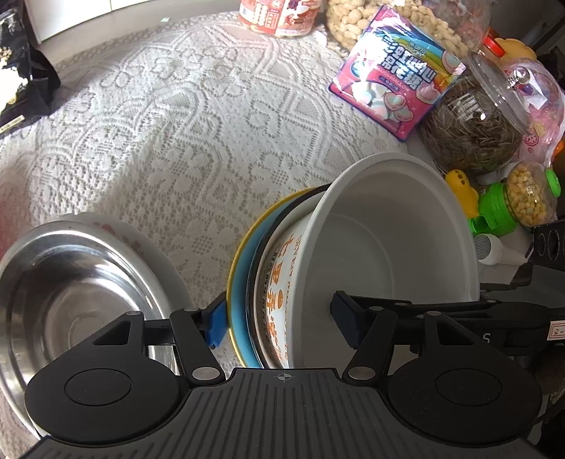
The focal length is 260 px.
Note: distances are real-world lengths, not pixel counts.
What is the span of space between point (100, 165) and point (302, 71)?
266 millimetres

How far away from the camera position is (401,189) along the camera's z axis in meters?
0.141

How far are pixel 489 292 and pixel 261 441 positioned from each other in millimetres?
181

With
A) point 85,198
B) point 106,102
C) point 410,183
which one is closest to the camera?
point 410,183

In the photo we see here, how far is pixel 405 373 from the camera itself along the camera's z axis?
56mm

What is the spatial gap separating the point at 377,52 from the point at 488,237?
0.268 m

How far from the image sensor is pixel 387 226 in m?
0.162

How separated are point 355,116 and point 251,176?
15.9 centimetres

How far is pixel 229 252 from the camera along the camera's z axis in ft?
0.713

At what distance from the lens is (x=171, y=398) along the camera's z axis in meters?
0.048

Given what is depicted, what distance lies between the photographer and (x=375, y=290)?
170 mm

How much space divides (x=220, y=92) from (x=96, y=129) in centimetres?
14.5

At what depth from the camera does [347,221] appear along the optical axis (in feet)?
0.530

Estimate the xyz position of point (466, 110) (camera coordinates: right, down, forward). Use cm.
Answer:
(21.8, -14.6, 23.3)

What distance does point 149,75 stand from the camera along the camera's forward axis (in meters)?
0.245

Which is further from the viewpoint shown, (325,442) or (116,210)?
(116,210)

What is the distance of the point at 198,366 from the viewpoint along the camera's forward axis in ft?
0.204

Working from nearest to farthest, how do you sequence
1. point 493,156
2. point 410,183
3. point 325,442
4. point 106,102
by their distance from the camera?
point 325,442
point 410,183
point 106,102
point 493,156

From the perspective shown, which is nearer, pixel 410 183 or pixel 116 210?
pixel 410 183

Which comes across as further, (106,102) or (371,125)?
(371,125)

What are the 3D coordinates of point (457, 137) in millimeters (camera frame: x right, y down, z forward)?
(213, -117, 257)

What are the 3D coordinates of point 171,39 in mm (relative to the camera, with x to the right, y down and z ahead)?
(-157, -272, 271)

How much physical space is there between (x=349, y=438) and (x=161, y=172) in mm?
241
